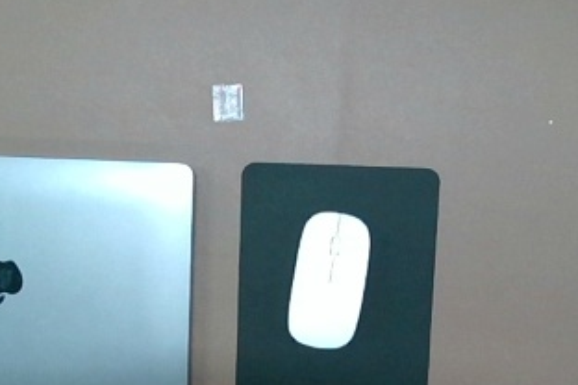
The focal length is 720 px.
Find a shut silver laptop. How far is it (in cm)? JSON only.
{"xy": [8, 278], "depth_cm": 59.5}
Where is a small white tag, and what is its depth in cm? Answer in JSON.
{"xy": [225, 104], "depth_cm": 58.8}
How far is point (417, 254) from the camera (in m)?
0.601
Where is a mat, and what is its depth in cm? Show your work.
Pixel: (267, 369)
Opposite edges: (240, 285), (432, 291)
Span in pixels = √((432 − 240)² + (291 − 285)²) = 192 px
Real span ≈ 16.2 cm
Depth = focal length × real span / span in pixels = 720 × 16.2 / 192 = 60.8 cm
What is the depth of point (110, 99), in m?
0.588
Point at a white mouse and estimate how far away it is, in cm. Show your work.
Pixel: (330, 278)
Opposite edges: (317, 348), (341, 213)
Span in pixels = √((341 − 317)² + (348 − 213)²) = 137 px
Real span ≈ 11.5 cm
Depth = focal length × real span / span in pixels = 720 × 11.5 / 137 = 60.4 cm
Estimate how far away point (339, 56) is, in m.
0.583
